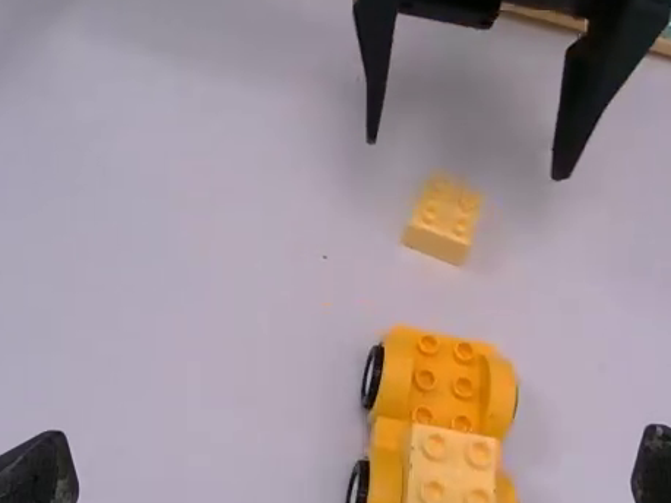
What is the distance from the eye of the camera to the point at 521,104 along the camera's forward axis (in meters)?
0.370

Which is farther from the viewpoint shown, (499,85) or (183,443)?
(499,85)

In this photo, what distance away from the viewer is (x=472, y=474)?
0.644 ft

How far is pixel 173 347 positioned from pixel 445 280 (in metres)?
0.133

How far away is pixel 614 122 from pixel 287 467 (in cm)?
30.8

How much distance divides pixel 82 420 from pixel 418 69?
281 mm

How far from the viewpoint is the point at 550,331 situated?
0.280m

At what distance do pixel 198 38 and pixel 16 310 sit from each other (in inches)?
7.72

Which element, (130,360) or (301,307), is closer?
(130,360)

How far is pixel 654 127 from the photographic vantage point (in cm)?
38.1

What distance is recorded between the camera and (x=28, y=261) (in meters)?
0.256

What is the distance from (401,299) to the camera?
0.905ft

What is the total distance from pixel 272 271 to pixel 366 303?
1.84 inches

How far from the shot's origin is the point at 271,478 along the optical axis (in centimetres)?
22.3

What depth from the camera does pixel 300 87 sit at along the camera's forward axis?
344 millimetres

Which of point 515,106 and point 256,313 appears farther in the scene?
point 515,106

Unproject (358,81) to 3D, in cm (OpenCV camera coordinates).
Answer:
(1.5, -10.6, 35.6)

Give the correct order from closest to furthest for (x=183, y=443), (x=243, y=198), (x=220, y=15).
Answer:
1. (x=183, y=443)
2. (x=243, y=198)
3. (x=220, y=15)

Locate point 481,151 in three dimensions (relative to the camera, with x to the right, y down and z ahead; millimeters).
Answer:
(87, -60, 340)

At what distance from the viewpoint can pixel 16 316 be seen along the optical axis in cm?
24.1

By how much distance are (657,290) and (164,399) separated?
257mm

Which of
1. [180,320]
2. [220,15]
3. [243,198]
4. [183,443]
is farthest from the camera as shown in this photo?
[220,15]

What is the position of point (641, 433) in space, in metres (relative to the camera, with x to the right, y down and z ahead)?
(0.141, 0.084, 0.258)
